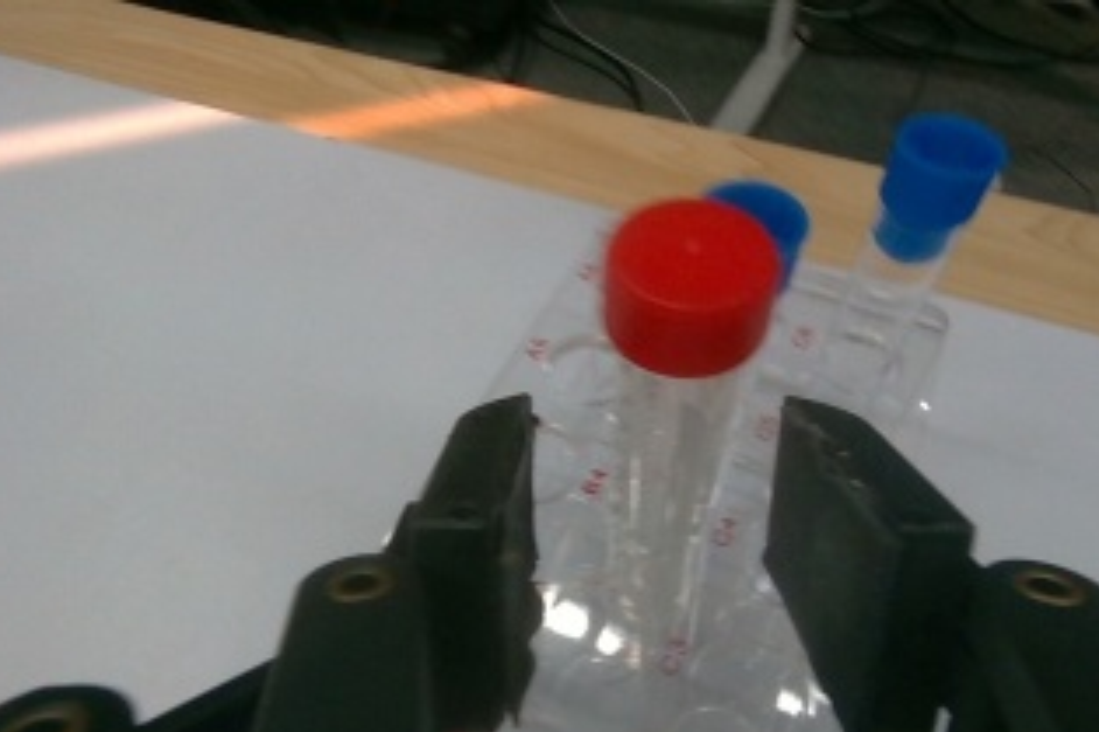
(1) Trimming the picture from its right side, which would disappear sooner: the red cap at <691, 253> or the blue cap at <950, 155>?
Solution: the blue cap
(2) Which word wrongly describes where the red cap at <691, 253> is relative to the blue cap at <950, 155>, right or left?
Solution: right
